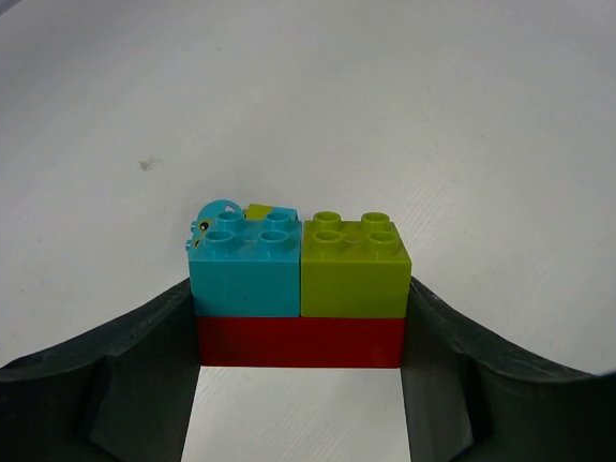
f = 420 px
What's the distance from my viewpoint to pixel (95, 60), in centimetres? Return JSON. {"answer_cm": 42.2}
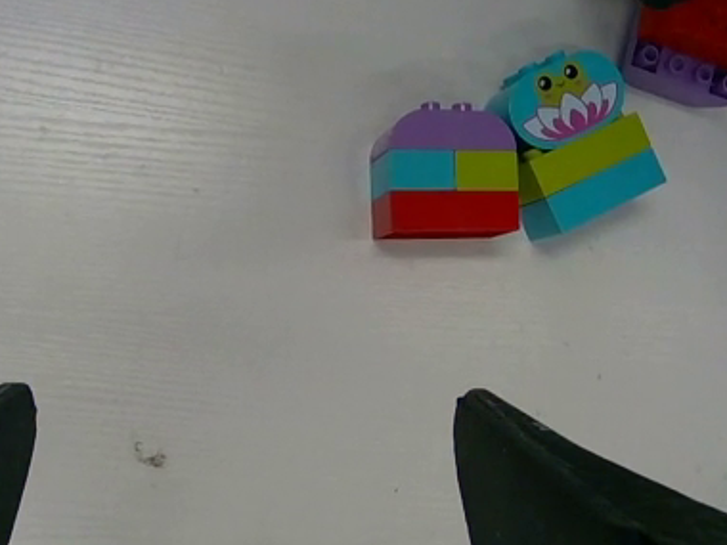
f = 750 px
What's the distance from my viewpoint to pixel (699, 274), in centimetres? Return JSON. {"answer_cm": 42.4}
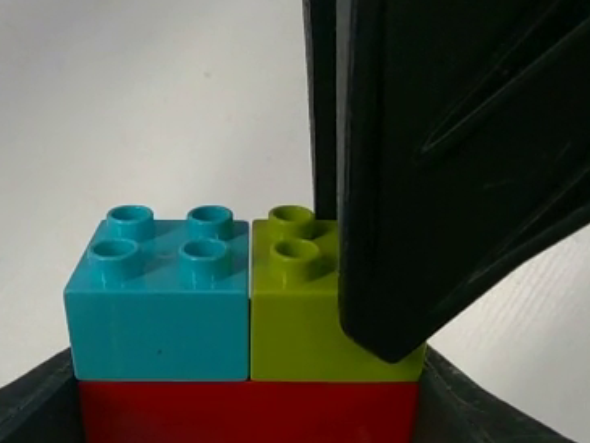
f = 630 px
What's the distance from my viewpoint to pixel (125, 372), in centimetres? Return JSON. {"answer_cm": 10.9}
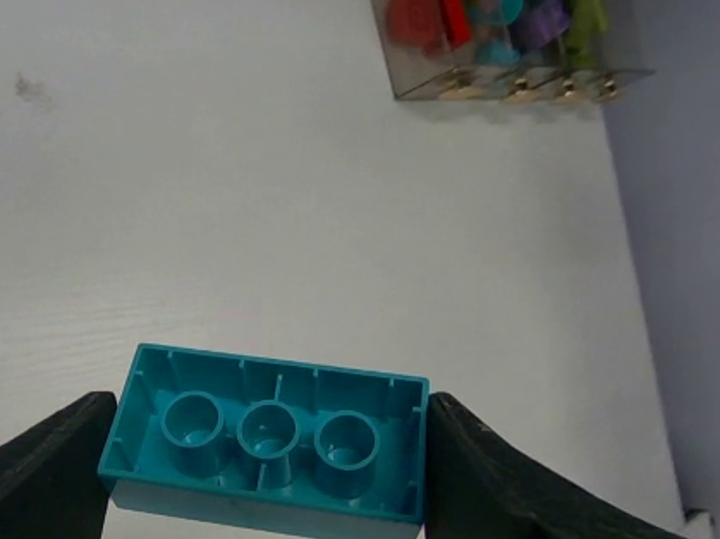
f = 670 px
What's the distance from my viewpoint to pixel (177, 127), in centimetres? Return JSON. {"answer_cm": 40.7}
